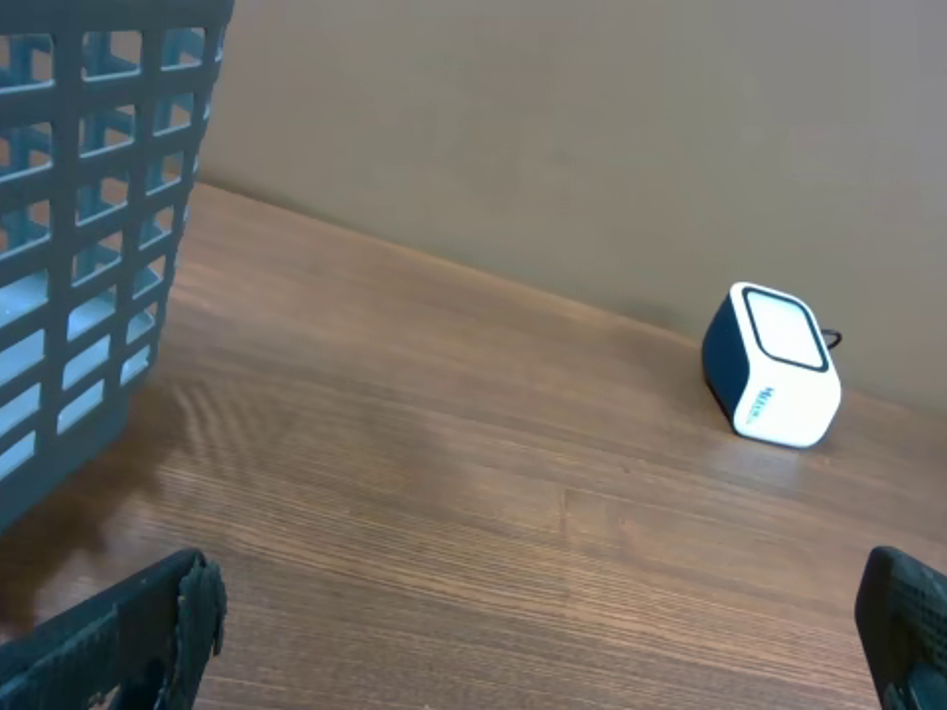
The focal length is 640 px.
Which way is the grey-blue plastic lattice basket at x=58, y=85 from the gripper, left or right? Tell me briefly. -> Left!
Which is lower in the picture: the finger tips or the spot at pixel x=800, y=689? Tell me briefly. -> In the picture, the spot at pixel x=800, y=689 appears lower than the finger tips.
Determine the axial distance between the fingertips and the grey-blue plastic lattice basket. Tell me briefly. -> Roughly 4.3 in ahead of the tips.
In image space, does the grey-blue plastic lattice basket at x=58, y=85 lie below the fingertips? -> No.
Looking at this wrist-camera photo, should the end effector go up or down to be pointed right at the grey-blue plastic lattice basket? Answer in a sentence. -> Head up to aim at the grey-blue plastic lattice basket.
